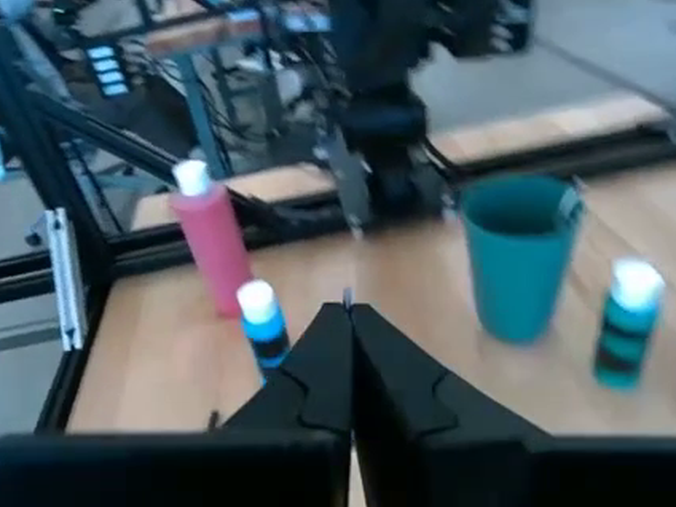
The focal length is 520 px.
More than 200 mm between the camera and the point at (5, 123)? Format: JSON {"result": true}
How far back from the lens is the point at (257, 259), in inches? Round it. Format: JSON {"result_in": 23}
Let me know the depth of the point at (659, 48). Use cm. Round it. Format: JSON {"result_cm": 293}
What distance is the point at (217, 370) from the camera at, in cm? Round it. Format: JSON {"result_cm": 47}
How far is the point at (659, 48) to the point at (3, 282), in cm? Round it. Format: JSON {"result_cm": 339}
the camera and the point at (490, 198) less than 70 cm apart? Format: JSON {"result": true}
